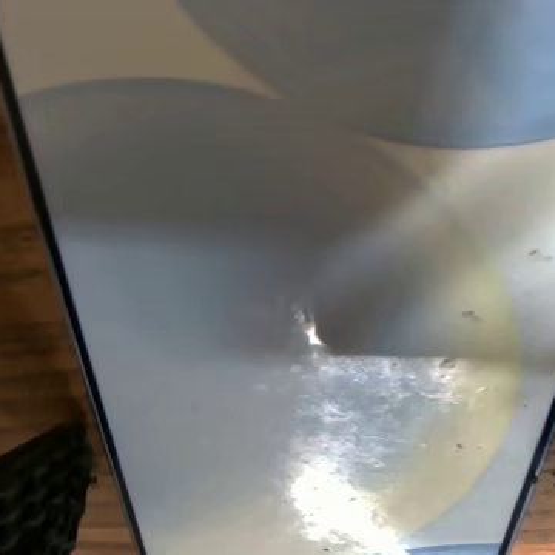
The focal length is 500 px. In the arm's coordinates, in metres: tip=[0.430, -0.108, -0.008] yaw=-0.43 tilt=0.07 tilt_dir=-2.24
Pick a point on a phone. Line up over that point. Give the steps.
Phone: at (336, 174)
Where the gripper would land: (310, 455)
Offset right in the image ≈ 0.004 m
Offset up in the image ≈ 0.057 m
Image right, in the arm's axes = (cos(yaw), sin(yaw)) = (cos(-0.43), sin(-0.43)) = (0.909, -0.417)
Image up, in the arm's axes = (-sin(yaw), cos(yaw)) = (0.417, 0.909)
Move = offset right · image right + offset up · image up = 0.004 · (0.909, -0.417) + 0.057 · (0.417, 0.909) = (0.027, 0.050) m
Target = tip + move = (0.430, -0.108) + (0.027, 0.050) = (0.457, -0.058) m
Length of the move = √(0.027² + 0.050²) = 0.057 m
Already lined up (within 0.02 m)? 0.057 ≥ 0.02, so no
